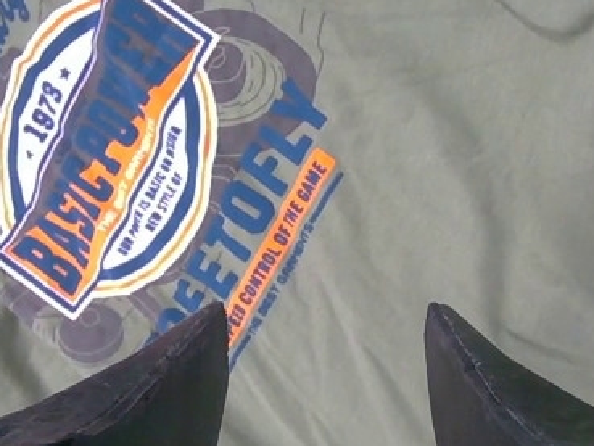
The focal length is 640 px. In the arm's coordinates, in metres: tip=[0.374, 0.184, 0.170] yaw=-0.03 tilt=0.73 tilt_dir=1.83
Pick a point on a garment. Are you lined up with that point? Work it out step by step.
Garment: at (369, 89)
Where the gripper would land if it went straight down: (421, 220)
Offset right in the picture ≈ -0.025 m
Offset up in the picture ≈ 0.060 m
Picture right, in the arm's axes = (cos(yaw), sin(yaw)) = (cos(-0.03), sin(-0.03)) = (1.000, -0.030)
Picture up, in the arm's axes = (-sin(yaw), cos(yaw)) = (0.030, 1.000)
Move = offset right × picture right + offset up × picture up = -0.025 × (1.000, -0.030) + 0.060 × (0.030, 1.000) = (-0.023, 0.061) m
New position = tip + move = (0.374, 0.184) + (-0.023, 0.061) = (0.351, 0.245) m
Length of the move = √((-0.023)² + 0.061²) = 0.065 m
Lined up (within 0.02 m)? 0.065 ≥ 0.02, so no
